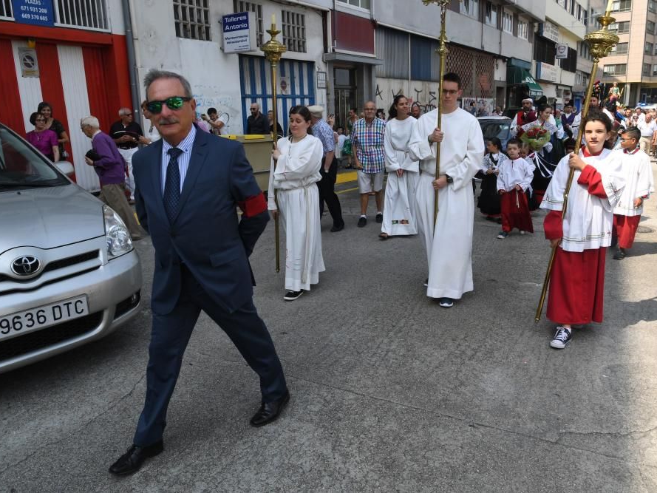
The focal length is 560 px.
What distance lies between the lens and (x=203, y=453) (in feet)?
9.58

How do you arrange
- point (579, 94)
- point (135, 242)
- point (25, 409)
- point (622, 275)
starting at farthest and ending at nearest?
1. point (579, 94)
2. point (135, 242)
3. point (622, 275)
4. point (25, 409)

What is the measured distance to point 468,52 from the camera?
27409mm

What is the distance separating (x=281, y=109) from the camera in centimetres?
1558

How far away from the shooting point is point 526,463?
2.75 meters

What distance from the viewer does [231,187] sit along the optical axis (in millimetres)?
2729

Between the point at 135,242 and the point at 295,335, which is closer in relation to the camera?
the point at 295,335

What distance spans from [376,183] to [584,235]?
5231mm

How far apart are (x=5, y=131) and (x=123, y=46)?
700cm

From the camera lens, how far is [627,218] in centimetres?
632

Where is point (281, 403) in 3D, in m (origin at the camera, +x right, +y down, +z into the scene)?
(-0.27, 0.90, 3.25)

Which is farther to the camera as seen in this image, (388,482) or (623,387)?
(623,387)

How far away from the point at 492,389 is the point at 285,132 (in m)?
13.1

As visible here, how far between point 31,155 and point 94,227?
1318 mm

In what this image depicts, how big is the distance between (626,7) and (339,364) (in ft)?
261

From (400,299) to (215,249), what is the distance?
2776 mm

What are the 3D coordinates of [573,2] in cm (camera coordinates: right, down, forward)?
(2030, -2017, 4641)

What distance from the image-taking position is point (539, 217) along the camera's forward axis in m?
9.23

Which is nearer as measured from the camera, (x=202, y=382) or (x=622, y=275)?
(x=202, y=382)

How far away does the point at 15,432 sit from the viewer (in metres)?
3.16

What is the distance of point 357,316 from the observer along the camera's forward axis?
189 inches

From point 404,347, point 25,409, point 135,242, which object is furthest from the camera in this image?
point 135,242

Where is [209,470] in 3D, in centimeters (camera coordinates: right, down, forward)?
(-58, 110, 278)
